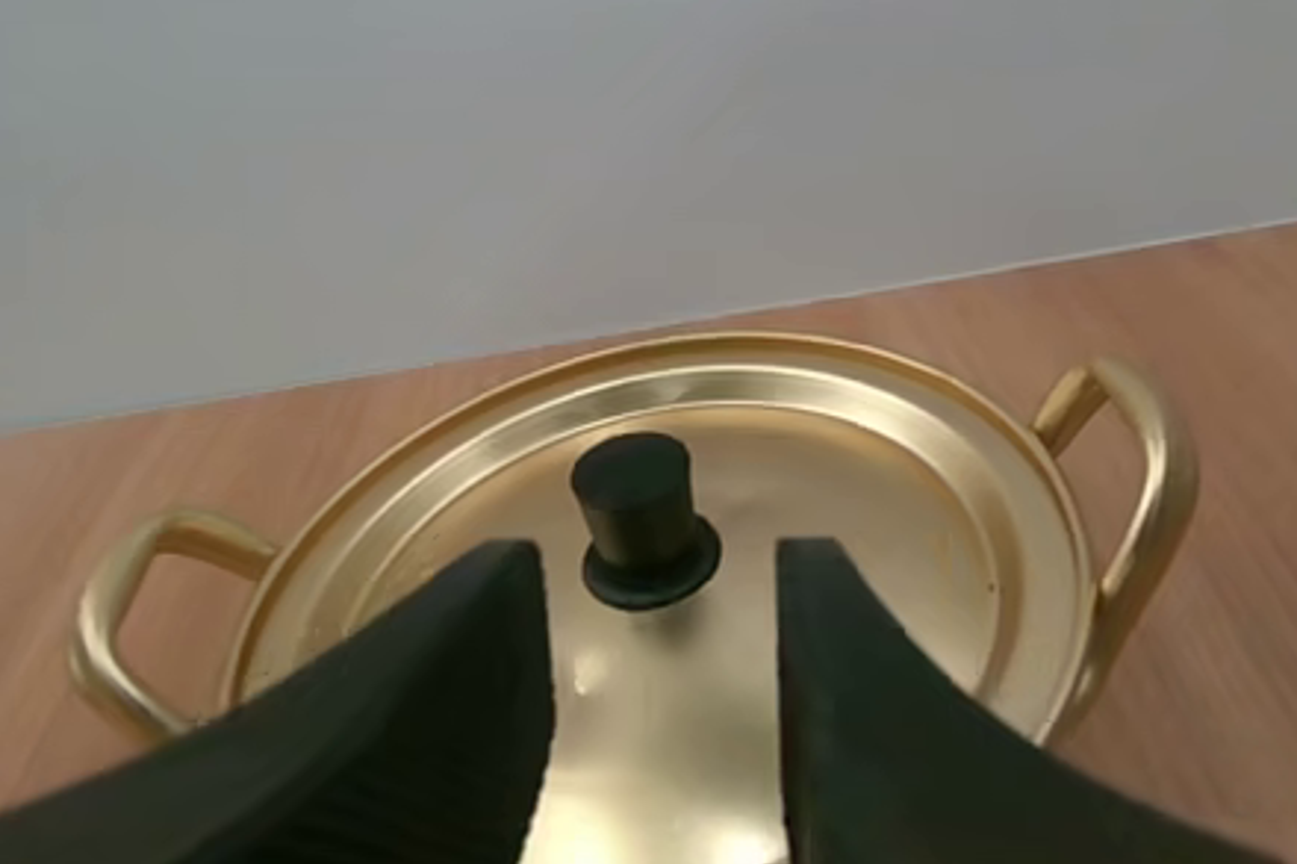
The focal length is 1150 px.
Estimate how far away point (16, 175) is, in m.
0.394
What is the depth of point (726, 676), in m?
0.197
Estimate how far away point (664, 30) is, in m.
0.392
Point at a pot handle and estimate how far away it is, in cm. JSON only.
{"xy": [204, 535], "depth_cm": 23.8}
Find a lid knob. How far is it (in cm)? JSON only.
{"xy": [655, 549], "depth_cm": 21.2}
